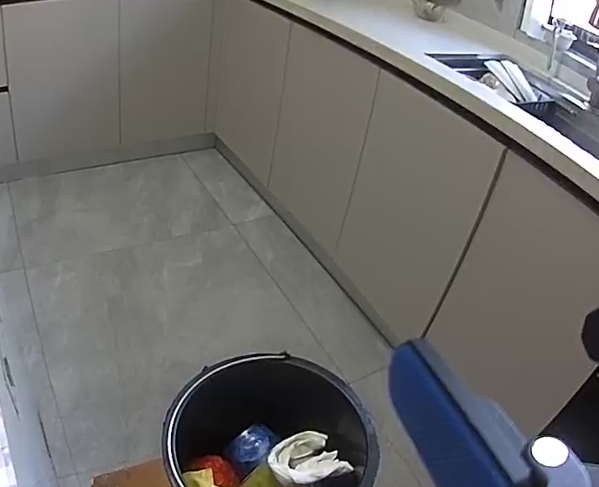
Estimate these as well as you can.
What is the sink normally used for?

Washing dishes and hands

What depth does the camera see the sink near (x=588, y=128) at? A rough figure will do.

about 1.2 m

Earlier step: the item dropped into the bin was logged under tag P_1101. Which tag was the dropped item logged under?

The dropped item was logged under tag P_1101.

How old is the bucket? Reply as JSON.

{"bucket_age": null, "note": "can't tell from the photo"}

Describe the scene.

This is a kitchen with plain, light-coloured cabinets and a grey tiled floor. A dark open bucket holding crumpled, colourful items stands in the foreground, with a blue gripper part beside it. A pale countertop with a sink runs along the right, near a window.

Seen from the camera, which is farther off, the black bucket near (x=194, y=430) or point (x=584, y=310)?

point (x=584, y=310)

